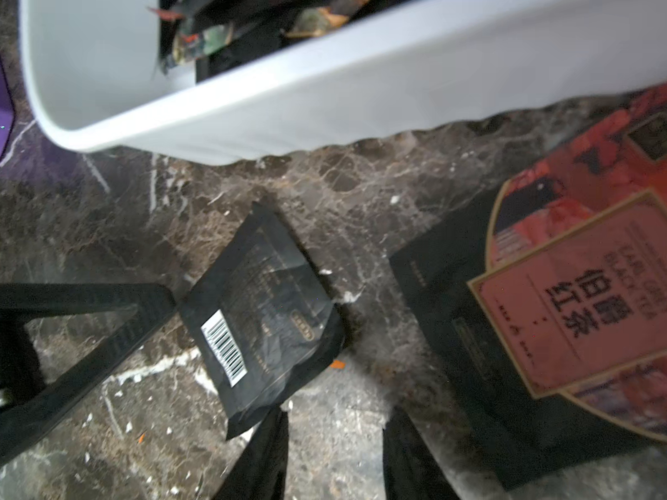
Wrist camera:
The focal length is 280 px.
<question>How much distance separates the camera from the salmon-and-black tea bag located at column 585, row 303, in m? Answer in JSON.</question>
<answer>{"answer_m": 0.082}</answer>
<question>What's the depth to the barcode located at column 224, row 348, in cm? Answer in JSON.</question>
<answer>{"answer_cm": 14.9}</answer>
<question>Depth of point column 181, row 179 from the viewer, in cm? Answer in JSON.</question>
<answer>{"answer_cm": 16.8}</answer>
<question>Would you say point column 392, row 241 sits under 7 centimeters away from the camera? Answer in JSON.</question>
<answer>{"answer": false}</answer>
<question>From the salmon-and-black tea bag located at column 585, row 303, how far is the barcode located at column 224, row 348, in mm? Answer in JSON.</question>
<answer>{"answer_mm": 152}</answer>
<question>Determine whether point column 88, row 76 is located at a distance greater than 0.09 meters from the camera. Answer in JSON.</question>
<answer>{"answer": true}</answer>
